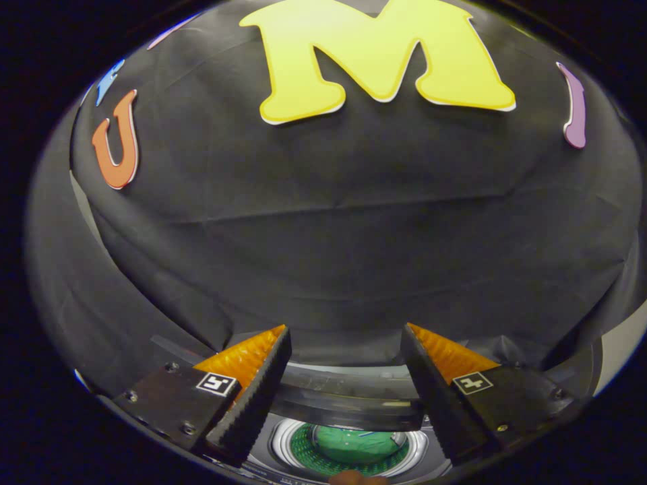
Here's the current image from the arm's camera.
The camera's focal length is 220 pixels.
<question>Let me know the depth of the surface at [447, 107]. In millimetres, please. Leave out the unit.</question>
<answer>201</answer>
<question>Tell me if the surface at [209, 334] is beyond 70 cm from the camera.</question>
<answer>Yes</answer>
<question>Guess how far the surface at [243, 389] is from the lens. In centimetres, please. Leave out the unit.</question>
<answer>6.8</answer>
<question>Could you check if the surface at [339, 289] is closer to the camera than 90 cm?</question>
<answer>Yes</answer>
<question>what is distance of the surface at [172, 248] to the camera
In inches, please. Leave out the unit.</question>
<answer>21.3</answer>
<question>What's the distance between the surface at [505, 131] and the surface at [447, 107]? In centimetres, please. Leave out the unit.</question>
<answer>10.9</answer>
